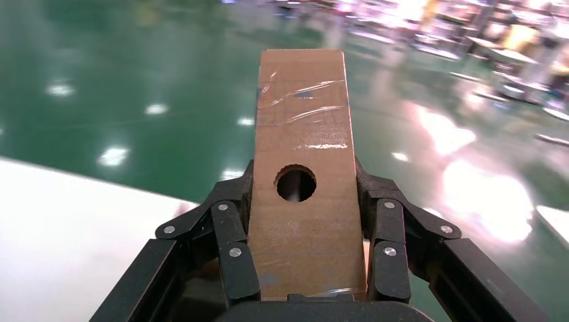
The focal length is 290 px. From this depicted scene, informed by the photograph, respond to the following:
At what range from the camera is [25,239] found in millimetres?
557

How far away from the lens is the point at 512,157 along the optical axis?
4.253 ft

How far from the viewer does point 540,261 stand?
843 millimetres

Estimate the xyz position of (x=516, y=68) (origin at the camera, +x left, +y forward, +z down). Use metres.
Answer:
(-1.889, 2.373, -0.783)

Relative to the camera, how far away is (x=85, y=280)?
0.531 meters

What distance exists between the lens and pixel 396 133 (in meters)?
1.213

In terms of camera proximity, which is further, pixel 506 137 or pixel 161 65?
pixel 506 137

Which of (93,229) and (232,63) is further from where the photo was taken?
(232,63)

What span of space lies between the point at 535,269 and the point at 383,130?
0.658 meters

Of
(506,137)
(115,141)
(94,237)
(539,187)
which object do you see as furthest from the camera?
(506,137)

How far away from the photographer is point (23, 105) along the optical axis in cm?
83.0

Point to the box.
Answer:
(302, 168)

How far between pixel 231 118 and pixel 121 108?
0.346m

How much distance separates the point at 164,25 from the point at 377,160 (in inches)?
49.56

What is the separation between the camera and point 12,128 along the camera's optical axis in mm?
761

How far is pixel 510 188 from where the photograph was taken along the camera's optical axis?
43.31 inches

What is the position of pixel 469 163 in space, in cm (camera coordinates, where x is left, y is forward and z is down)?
(-73.5, 116.9, -0.4)

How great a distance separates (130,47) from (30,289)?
3.428 feet
